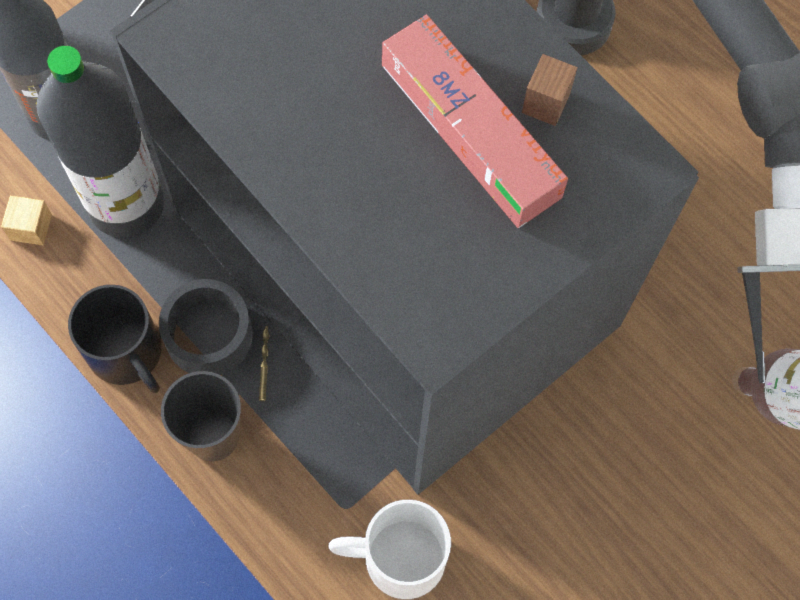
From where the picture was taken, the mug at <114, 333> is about 143 cm away.
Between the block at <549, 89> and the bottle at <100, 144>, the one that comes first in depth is the block.
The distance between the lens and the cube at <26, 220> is 144 cm.
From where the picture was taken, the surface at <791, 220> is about 123 cm away.
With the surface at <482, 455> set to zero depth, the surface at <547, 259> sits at -33 cm.
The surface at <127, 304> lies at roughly 141 cm from the camera.
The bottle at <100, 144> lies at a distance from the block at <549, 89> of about 46 cm.
